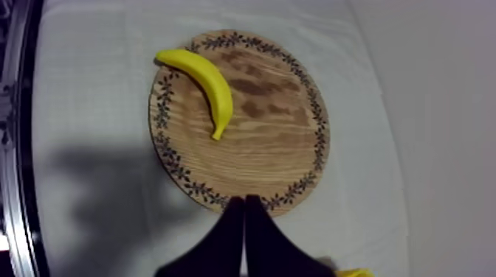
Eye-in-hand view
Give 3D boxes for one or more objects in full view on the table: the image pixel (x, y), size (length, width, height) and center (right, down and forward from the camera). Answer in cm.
- yellow object: [207, 75]; [14.2, 5.2, 4.1]; [-6.7, -7.2, 39.0] cm

